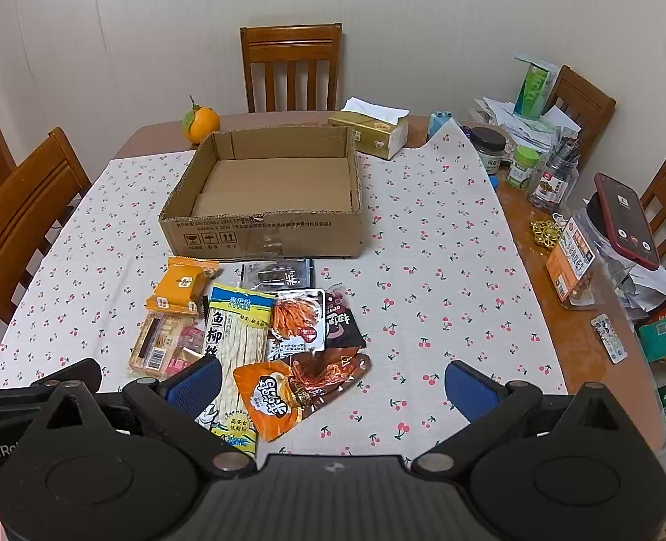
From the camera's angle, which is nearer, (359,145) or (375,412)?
(375,412)

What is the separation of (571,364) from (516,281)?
140mm

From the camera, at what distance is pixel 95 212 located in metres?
0.526

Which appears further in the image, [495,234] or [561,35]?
[561,35]

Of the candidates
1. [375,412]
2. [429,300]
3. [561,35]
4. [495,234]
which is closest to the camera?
[375,412]

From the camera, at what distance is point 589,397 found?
0.068 m

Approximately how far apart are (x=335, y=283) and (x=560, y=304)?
0.318 metres

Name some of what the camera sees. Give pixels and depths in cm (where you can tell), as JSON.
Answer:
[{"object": "orange packet", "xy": [181, 284], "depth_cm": 38.5}, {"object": "phone", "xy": [626, 220], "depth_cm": 29.9}, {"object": "empty cardboard box", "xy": [263, 236], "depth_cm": 41.7}, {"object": "clear cracker pack", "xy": [159, 341]}, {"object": "orange-brown bag", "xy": [295, 389], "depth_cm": 31.1}, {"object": "carrot-picture pouch", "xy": [297, 317], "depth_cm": 37.3}]

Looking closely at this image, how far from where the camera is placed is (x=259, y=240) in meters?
0.420

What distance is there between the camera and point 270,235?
41.7 centimetres

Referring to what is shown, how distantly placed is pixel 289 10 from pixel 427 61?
0.588 metres

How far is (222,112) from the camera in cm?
137.4

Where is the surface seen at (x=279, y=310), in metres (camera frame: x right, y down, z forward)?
(-0.058, 0.044, 0.378)

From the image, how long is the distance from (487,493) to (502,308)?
410 mm

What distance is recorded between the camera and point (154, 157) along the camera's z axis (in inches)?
25.15

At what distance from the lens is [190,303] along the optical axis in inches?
14.65

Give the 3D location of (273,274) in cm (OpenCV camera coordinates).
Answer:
(-7.2, 0.5, 41.4)

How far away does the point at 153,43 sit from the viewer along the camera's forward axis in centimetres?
108.1
